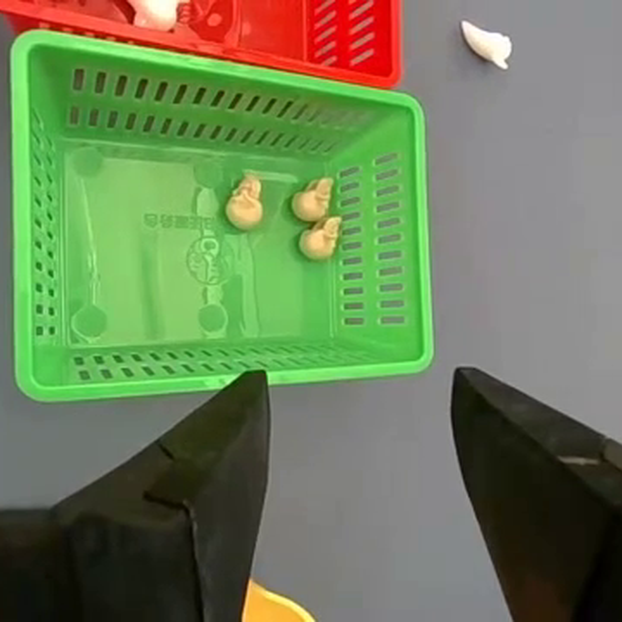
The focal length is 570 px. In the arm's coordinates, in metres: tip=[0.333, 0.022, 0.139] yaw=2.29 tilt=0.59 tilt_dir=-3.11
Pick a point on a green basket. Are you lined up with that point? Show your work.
Green basket: pixel (171, 301)
Spot straight below the gripper: (192, 382)
Offset right in the picture ≈ -0.010 m
Offset up in the picture ≈ 0.034 m
Picture right, in the arm's axes = (cos(yaw), sin(yaw)) = (cos(2.29), sin(2.29)) = (-0.659, 0.752)
Picture up, in the arm's axes = (-sin(yaw), cos(yaw)) = (-0.752, -0.659)
Move = offset right × picture right + offset up × picture up = -0.010 × (-0.659, 0.752) + 0.034 × (-0.752, -0.659) = (-0.019, -0.030) m
New position = tip + move = (0.333, 0.022) + (-0.019, -0.030) = (0.314, -0.008) m
Length of the move = √((-0.019)² + (-0.030)²) = 0.036 m
Lined up (within 0.02 m)? 0.036 ≥ 0.02, so no
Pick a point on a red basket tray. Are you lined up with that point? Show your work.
Red basket tray: pixel (329, 40)
Spot straight below the gripper: (192, 382)
Offset right in the picture ≈ 0.054 m
Offset up in the picture ≈ 0.156 m
Picture right, in the arm's axes = (cos(yaw), sin(yaw)) = (cos(2.29), sin(2.29)) = (-0.659, 0.752)
Picture up, in the arm's axes = (-sin(yaw), cos(yaw)) = (-0.752, -0.659)
Move = offset right × picture right + offset up × picture up = 0.054 × (-0.659, 0.752) + 0.156 × (-0.752, -0.659) = (-0.153, -0.062) m
New position = tip + move = (0.333, 0.022) + (-0.153, -0.062) = (0.180, -0.040) m
Length of the move = √((-0.153)² + (-0.062)²) = 0.165 m
Lined up (within 0.02 m)? 0.165 ≥ 0.02, so no
